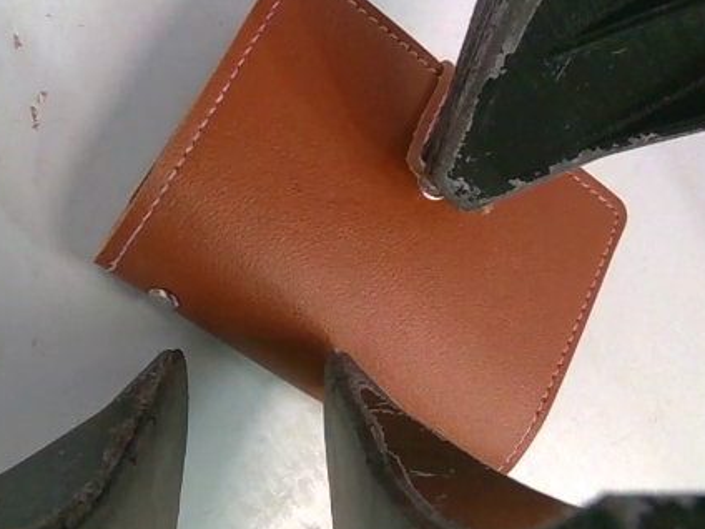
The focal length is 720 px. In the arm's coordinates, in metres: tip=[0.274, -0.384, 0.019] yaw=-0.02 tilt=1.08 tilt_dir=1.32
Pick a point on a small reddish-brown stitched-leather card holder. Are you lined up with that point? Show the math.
Small reddish-brown stitched-leather card holder: at (280, 225)
Where the gripper would land if it went straight down: (251, 367)
Error right in the image ≈ 0.002 m
Error up in the image ≈ 0.028 m
Image right, in the arm's axes = (cos(yaw), sin(yaw)) = (cos(-0.02), sin(-0.02)) = (1.000, -0.020)
Image up, in the arm's axes = (-sin(yaw), cos(yaw)) = (0.020, 1.000)
Move = error right × image right + error up × image up = 0.002 × (1.000, -0.020) + 0.028 × (0.020, 1.000) = (0.003, 0.028) m
Goal = tip + move = (0.274, -0.384) + (0.003, 0.028) = (0.277, -0.356) m
Length of the move = √(0.003² + 0.028²) = 0.028 m
Lined up (within 0.02 m)? 0.028 ≥ 0.02, so no
